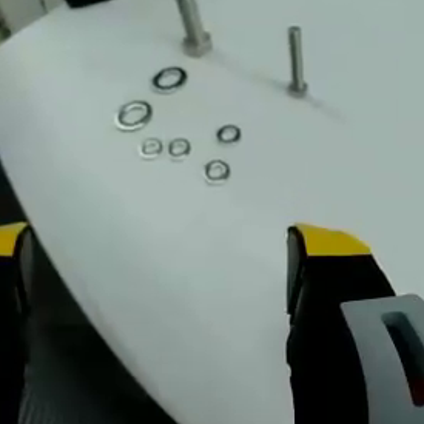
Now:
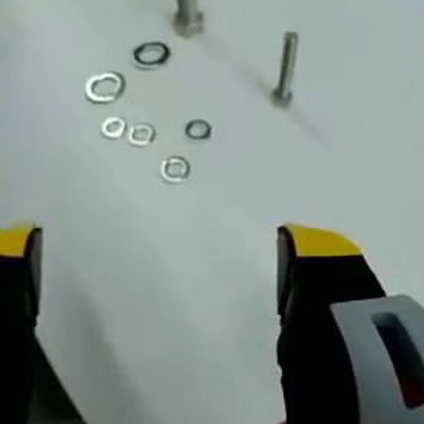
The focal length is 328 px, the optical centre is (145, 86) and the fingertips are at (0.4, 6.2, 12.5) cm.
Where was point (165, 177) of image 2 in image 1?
[208, 181]
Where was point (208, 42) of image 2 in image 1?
[219, 57]
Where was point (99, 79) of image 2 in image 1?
[125, 110]
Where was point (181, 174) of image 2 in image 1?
[222, 176]
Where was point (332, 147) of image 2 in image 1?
[353, 123]
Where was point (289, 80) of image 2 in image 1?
[300, 73]
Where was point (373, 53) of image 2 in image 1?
[372, 33]
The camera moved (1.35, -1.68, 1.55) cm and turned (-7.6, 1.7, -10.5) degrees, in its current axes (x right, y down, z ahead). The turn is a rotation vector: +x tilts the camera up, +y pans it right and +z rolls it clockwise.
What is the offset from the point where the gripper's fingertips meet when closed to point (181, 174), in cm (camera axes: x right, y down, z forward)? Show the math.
Match in image 1: (222, 176)
Lens distortion: small
Corrected for the turn = (222, 176) rotated by (7.6, -1.7, 10.5) degrees = (197, 142)
Disparity in y = 142 − 174 = -32 px
Pixels from centre = 142 − 86 = 56 px
Depth = (focal length × move down − pixels from centre × move ahead) / disparity = (328 × (-1.68) − 56 × 1.55) / (-32) = (-551.04 − 86.8) / (-32) = -637.84 / (-32) = 19.9 cm
Right of the camera ≈ 2.2 cm
Down from the camera ≈ 5.5 cm
From the fingertips = (right, down, depth) − fingertips = (2.2, 5.5, 19.9) − (0.4, 6.2, 12.5) = (1.8, -0.7, 7.4) cm
Between the fingers? no
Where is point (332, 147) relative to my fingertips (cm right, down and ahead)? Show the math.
Match in image 1: (353, 123)
Lens distortion: too large to triangulate
Estimated depth ≈ 20.0 cm
Right of the camera ≈ 13.0 cm
Down from the camera ≈ 4.2 cm
From the fingertips = (right, down, depth) − fingertips = (13.0, 4.2, 20.0) − (0.4, 6.2, 12.5) = (12.6, -2.0, 7.5) cm
Between the fingers? no
